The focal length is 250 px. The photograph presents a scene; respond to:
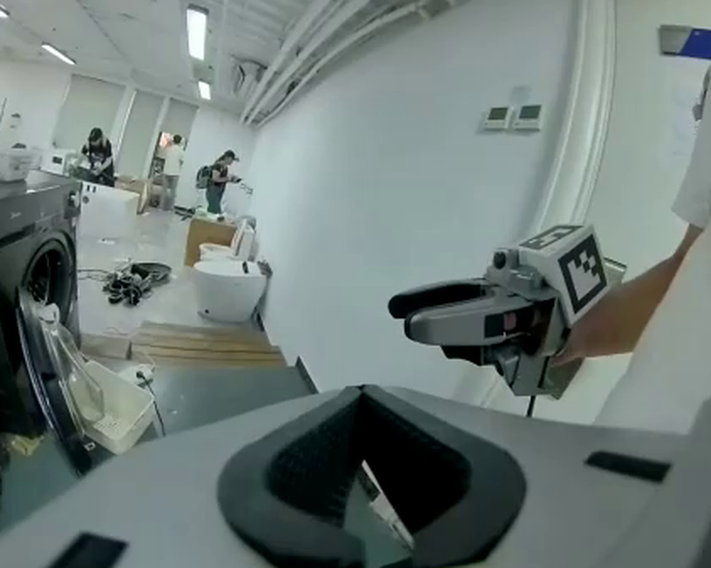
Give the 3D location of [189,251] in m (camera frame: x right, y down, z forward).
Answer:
(-2.089, -0.372, 2.851)

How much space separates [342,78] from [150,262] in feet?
9.544

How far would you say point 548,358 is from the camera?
0.653 ft

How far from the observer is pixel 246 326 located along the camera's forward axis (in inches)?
89.38

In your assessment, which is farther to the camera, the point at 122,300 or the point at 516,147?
the point at 122,300

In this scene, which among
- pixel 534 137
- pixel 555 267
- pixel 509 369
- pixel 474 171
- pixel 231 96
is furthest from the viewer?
pixel 231 96

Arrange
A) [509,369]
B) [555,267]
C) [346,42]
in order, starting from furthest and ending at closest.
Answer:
1. [346,42]
2. [509,369]
3. [555,267]

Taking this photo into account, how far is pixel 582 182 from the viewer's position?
1.494ft

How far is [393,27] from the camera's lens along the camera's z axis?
3.930ft

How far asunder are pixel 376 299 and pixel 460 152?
672 millimetres

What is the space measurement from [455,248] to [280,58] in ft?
8.170

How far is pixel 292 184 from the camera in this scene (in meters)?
2.193

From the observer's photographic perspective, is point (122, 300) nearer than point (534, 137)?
No

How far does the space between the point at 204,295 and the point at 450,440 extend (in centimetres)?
243.9

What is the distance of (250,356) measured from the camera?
5.620 ft

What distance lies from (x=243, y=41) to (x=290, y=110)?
3.441ft

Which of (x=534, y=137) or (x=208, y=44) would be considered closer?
(x=534, y=137)

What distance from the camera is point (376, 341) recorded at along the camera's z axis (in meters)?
1.067

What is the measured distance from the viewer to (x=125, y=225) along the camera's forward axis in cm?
274.5

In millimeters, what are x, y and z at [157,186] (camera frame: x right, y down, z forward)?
(-4043, -1913, 4165)

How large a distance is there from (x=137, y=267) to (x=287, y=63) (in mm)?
2642

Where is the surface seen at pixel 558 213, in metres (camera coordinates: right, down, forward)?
(0.493, -0.163, 0.504)

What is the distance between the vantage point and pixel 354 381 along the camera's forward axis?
3.770ft
